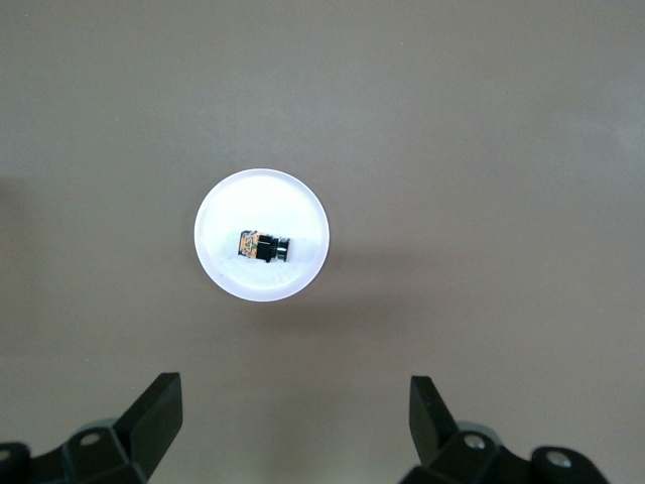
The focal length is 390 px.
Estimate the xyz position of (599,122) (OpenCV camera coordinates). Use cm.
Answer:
(39.7, -17.5, 55.9)

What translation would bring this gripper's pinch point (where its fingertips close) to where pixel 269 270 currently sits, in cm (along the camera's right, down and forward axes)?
(-6.9, -2.1, 39.9)

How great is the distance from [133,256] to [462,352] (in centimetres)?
50.9

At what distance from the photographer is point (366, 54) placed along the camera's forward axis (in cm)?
52.9

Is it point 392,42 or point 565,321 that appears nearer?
point 392,42

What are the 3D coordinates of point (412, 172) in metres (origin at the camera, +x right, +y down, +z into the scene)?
(0.125, -0.101, 0.556)

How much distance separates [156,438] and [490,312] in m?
0.56

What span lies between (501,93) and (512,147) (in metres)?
0.08

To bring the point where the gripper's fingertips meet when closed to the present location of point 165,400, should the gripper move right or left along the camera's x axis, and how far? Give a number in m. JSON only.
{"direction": "left", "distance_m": 0.044}

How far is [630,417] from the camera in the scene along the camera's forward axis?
0.63 m

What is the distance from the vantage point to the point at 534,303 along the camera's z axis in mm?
595

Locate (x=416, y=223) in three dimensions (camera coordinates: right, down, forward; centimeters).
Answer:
(13.3, -2.9, 56.7)

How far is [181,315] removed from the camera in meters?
0.57

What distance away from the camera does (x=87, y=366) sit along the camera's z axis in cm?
57.3

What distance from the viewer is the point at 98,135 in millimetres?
526

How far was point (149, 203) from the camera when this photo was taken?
0.54m

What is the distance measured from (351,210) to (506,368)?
0.35 meters

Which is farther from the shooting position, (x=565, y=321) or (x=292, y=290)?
(x=565, y=321)

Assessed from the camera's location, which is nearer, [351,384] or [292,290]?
[292,290]

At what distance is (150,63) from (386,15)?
12.71 inches

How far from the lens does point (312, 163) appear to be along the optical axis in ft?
1.79

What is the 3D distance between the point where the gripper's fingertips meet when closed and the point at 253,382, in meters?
0.46

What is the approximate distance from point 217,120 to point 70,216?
0.25m

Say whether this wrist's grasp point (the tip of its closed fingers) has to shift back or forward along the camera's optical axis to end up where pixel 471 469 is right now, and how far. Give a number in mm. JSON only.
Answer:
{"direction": "back", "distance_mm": 70}

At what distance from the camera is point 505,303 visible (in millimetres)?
592
